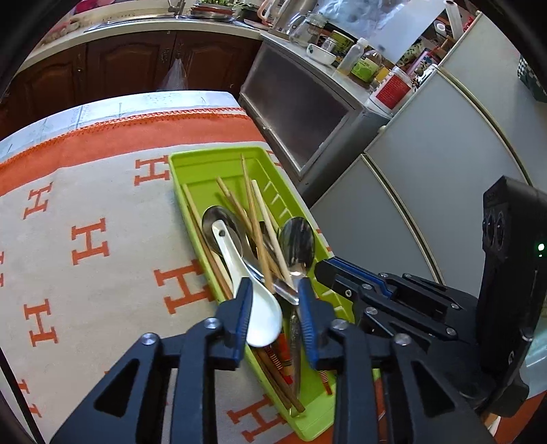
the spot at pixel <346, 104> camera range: 0.473 m
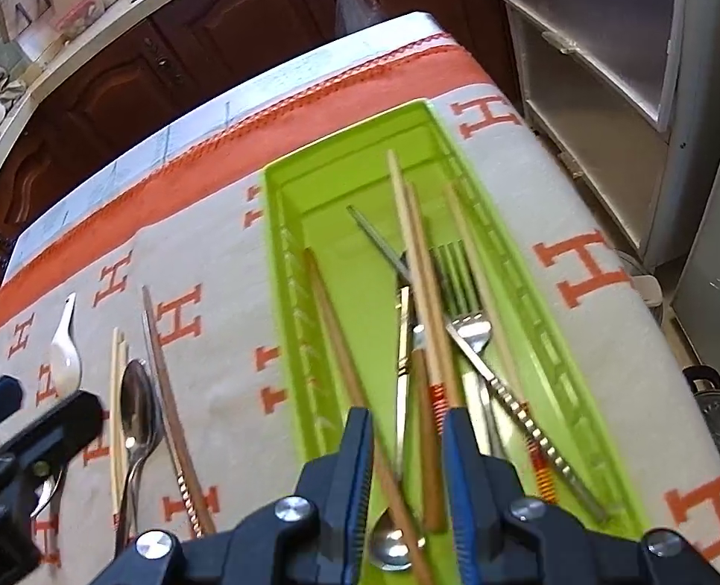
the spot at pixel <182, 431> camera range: 0.264 m
